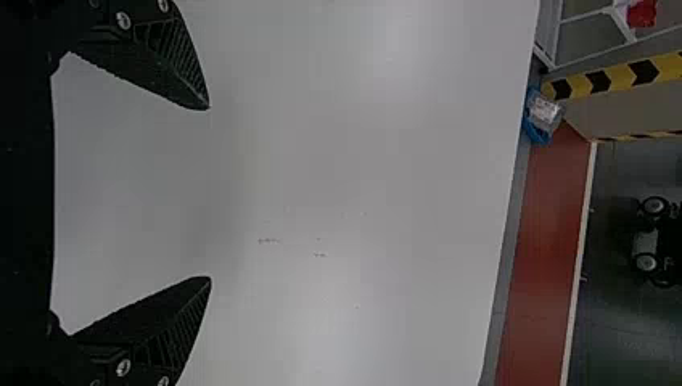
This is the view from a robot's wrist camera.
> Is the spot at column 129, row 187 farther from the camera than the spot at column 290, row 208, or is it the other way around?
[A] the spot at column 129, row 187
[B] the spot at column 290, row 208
[B]
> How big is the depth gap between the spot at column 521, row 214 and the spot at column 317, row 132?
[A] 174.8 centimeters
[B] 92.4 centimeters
[A]
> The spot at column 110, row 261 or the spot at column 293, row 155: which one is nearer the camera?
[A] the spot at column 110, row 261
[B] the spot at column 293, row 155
[A]
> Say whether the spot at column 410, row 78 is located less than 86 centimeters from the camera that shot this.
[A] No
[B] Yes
[B]
